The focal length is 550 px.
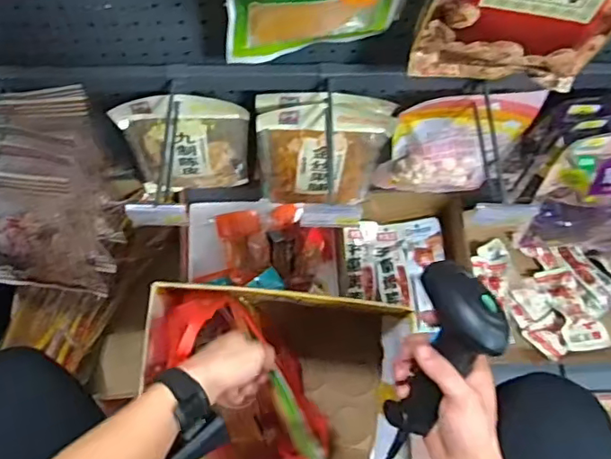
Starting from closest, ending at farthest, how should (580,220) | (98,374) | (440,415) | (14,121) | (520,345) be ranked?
(440,415)
(14,121)
(580,220)
(98,374)
(520,345)

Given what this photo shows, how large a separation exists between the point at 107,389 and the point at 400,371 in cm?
57.6

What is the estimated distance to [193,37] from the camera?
0.625m

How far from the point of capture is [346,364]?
886 millimetres

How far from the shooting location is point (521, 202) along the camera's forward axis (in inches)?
32.36

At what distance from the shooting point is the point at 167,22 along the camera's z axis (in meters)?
0.603

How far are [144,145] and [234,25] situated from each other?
0.276 metres

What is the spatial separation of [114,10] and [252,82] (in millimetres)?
184

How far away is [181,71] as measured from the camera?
0.671m

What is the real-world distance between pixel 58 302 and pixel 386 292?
22.70 inches

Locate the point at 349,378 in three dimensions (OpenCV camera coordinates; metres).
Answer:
(0.064, 0.236, 0.874)

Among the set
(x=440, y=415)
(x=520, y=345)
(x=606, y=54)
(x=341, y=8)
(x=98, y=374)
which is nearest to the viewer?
(x=440, y=415)

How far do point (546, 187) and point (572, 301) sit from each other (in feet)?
1.195

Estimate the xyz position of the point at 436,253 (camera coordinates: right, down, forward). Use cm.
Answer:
(23.5, 4.5, 104.2)

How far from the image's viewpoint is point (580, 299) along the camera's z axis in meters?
1.043

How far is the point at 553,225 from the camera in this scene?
2.642 ft

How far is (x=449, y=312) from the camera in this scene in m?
0.491

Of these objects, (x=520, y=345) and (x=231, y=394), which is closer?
(x=231, y=394)

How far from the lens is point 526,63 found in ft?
1.776

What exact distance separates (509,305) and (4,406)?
0.834 m

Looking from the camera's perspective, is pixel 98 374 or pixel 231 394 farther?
pixel 98 374

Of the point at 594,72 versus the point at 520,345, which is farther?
the point at 520,345

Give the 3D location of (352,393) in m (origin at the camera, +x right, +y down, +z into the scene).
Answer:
(0.068, 0.257, 0.861)
